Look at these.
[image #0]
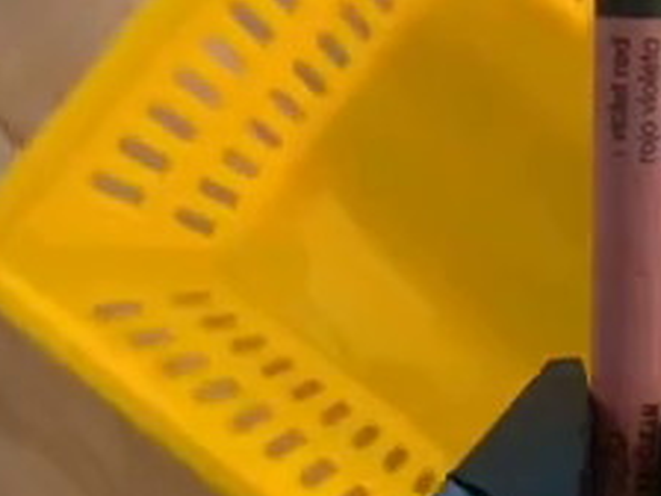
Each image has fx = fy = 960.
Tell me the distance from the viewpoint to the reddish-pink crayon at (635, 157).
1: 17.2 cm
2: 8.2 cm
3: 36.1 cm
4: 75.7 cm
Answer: 2: 8.2 cm
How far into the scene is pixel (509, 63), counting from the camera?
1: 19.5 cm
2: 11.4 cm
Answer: 1: 19.5 cm
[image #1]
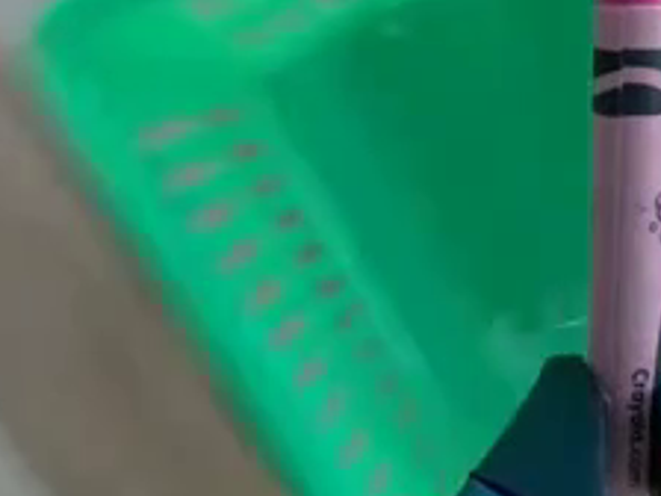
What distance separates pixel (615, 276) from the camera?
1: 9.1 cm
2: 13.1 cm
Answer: 1: 9.1 cm
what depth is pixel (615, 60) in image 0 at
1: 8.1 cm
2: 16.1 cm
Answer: 1: 8.1 cm
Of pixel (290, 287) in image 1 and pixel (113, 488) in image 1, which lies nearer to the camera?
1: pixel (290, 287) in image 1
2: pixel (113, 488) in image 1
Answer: 1: pixel (290, 287) in image 1
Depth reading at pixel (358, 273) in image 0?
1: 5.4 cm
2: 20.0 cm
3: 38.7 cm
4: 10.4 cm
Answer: 2: 20.0 cm
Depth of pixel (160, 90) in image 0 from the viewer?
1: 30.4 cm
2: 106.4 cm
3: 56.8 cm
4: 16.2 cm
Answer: 4: 16.2 cm
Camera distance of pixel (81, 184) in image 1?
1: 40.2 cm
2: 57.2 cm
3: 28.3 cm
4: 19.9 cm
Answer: 4: 19.9 cm
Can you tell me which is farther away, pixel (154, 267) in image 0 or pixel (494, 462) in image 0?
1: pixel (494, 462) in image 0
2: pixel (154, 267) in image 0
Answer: 2: pixel (154, 267) in image 0
